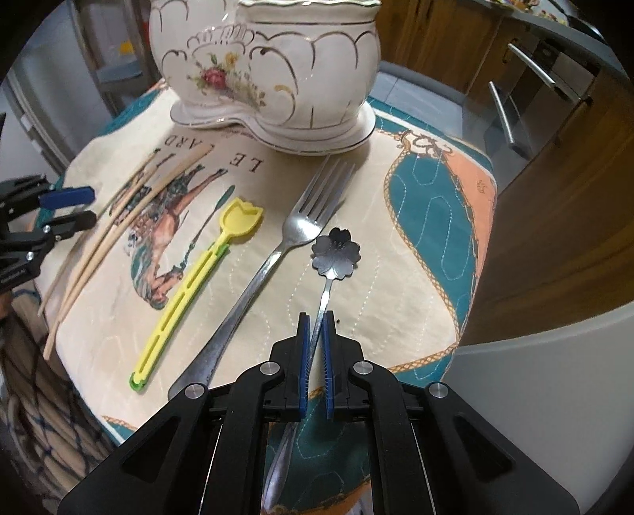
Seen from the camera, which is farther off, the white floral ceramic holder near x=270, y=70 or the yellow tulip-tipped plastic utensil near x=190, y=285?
It's the yellow tulip-tipped plastic utensil.
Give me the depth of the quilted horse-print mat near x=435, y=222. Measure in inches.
Close to 6.2 in.
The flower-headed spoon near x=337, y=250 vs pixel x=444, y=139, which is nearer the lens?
It's the flower-headed spoon near x=337, y=250.
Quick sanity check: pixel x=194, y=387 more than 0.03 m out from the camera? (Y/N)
Y
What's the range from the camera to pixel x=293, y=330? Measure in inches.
Depth: 5.0 in.
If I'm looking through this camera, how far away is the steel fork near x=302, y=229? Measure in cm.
Somewhere near 14.9 cm.
